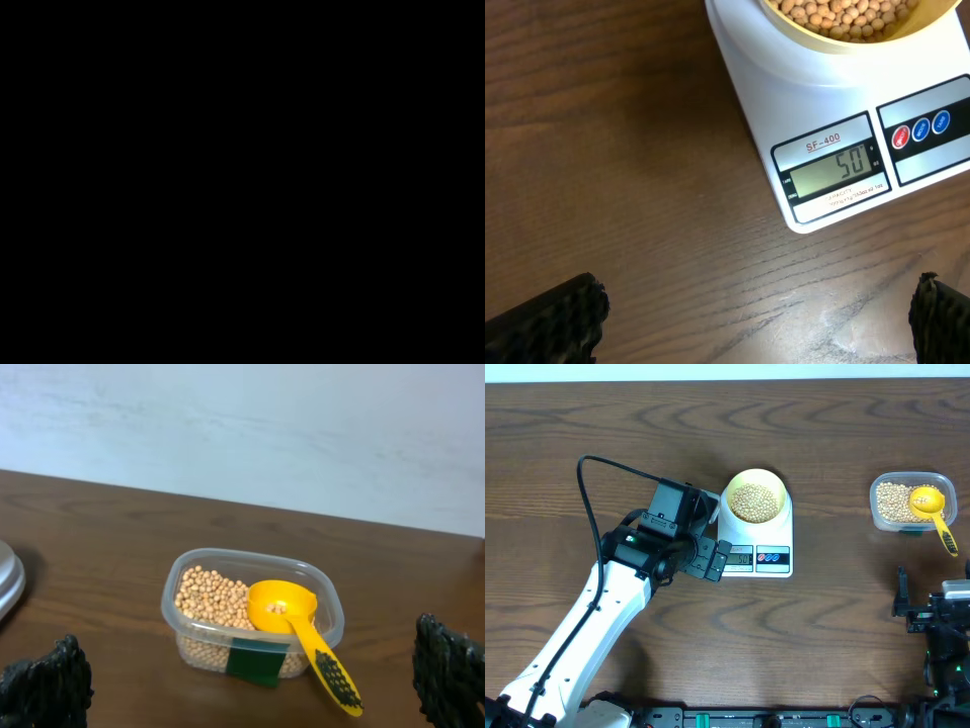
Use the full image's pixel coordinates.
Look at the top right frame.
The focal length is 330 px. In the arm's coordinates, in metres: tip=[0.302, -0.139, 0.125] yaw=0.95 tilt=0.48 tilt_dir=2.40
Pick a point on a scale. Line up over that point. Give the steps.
Scale: pixel (770, 86)
Going straight down, the gripper lands at: (749, 234)
Gap right in the picture ≈ 0.012 m
Gap up in the picture ≈ 0.096 m
Picture right, in the arm's axes = (cos(yaw), sin(yaw)) = (cos(0.95), sin(0.95)) = (0.582, 0.813)
Picture up, in the arm's axes = (-sin(yaw), cos(yaw)) = (-0.813, 0.582)
Move = gap right × picture right + gap up × picture up = 0.012 × (0.582, 0.813) + 0.096 × (-0.813, 0.582) = (-0.071, 0.066) m
Goal = tip + move = (0.302, -0.139) + (-0.071, 0.066) = (0.231, -0.073) m
Distance to move = √((-0.071)² + 0.066²) = 0.097 m
Lined up to begin with (within 0.02 m)? 0.097 ≥ 0.02, so no
